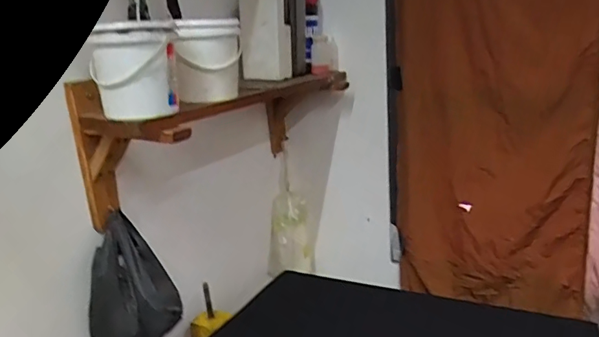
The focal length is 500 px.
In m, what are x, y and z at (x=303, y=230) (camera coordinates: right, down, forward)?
(0.009, 0.164, 1.334)

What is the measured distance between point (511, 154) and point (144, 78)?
2.508 feet

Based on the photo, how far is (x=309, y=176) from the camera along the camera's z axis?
1297 mm

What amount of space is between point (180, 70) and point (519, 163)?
73.0 cm

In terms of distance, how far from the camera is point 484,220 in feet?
3.796

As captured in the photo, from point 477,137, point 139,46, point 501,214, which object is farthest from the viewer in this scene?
point 501,214

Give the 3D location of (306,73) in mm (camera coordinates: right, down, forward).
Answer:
(17, -215, 1137)

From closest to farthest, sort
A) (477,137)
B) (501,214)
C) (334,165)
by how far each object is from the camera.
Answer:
(477,137) → (501,214) → (334,165)

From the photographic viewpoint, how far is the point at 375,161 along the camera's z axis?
119.6 centimetres

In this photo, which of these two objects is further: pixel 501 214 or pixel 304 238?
pixel 304 238

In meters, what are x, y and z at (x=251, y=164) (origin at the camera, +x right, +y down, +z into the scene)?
(-0.120, -0.011, 1.266)

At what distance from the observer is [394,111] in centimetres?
111.2

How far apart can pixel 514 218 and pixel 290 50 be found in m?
0.641

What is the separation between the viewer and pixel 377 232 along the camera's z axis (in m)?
1.279

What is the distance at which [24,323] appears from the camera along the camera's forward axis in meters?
0.856

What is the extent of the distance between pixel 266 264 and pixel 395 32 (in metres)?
0.685

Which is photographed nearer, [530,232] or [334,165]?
[530,232]

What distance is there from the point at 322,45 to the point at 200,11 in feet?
0.912

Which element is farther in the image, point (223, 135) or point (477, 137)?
point (223, 135)

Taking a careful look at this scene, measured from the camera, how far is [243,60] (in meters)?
1.075

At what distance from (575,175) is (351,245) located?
55.5 centimetres

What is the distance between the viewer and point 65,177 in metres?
0.947

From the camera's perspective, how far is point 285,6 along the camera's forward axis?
40.51 inches
